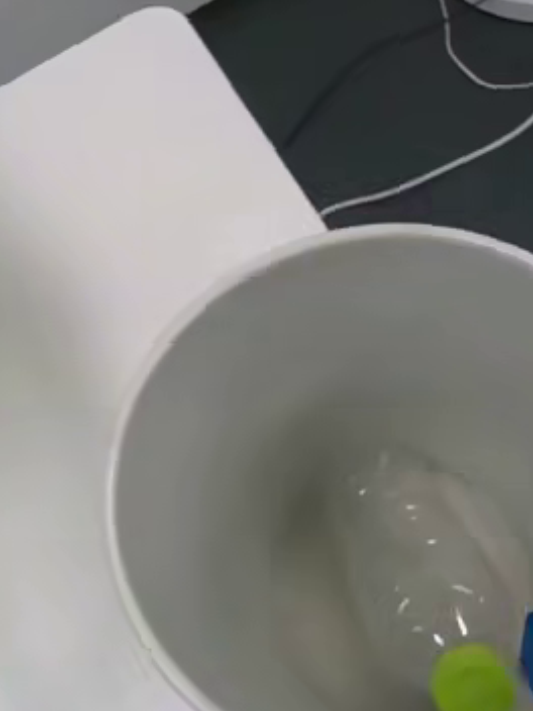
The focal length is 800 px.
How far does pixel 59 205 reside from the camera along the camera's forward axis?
2.254 ft

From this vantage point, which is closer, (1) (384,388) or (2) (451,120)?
(1) (384,388)

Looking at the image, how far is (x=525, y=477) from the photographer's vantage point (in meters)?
0.407

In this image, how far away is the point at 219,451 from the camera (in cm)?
38.3

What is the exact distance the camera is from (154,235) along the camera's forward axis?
2.132ft

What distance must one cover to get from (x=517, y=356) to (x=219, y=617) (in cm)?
17.8

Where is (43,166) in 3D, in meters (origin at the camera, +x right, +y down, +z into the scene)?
(-0.199, -0.167, 0.711)

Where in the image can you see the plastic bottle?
(431,560)

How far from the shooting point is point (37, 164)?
713 millimetres

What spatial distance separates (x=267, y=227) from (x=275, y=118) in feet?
3.716

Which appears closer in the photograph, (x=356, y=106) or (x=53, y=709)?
(x=53, y=709)

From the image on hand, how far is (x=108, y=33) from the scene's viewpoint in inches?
30.19

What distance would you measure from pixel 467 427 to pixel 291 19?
1.602 m

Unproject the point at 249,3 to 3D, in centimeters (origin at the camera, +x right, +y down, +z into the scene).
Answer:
(-4.1, -80.6, 187.9)

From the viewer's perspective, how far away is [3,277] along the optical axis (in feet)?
2.179

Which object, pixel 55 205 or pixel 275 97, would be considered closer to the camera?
pixel 55 205

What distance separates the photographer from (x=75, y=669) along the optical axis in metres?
0.502

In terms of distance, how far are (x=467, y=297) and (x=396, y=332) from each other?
4.5 cm
